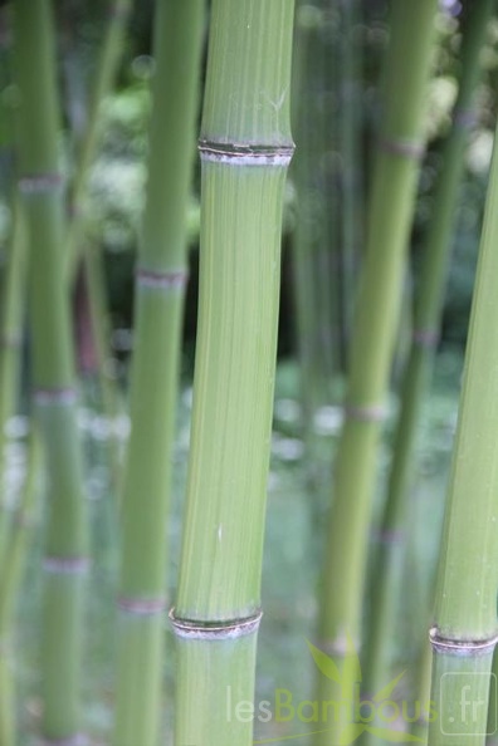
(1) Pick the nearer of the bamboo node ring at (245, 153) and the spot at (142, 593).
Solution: The bamboo node ring at (245, 153).
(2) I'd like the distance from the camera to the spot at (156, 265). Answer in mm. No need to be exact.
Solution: About 1055 mm.
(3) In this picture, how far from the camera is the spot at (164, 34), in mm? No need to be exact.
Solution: About 1002 mm.
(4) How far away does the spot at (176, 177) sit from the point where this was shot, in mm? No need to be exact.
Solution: About 1030 mm.
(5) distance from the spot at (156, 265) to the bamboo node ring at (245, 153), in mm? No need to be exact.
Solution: About 240 mm.
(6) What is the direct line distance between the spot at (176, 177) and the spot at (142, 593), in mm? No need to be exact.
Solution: About 304 mm.
